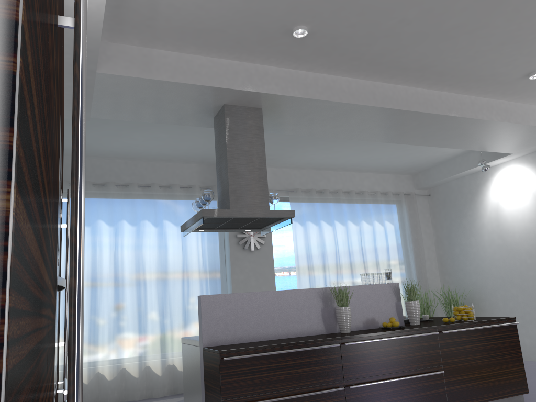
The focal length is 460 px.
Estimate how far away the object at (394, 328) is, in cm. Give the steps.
Edge pixels: (380, 328), (405, 326)
Actual size ≈ 25.0 cm
Size in pixels = sqrt((405 - 380)^2 + (328 - 326)^2) = 25 px
Depth = focal length * actual size / size in pixels = 460 * 25.0 / 25 = 460.0 cm
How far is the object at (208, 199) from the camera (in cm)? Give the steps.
Edge pixels: (212, 190), (205, 208)
Actual size ≈ 19.4 cm
Size in pixels = sqrt((212 - 205)^2 + (208 - 190)^2) = 19 px
Depth = focal length * actual size / size in pixels = 460 * 19.4 / 19 = 469.7 cm
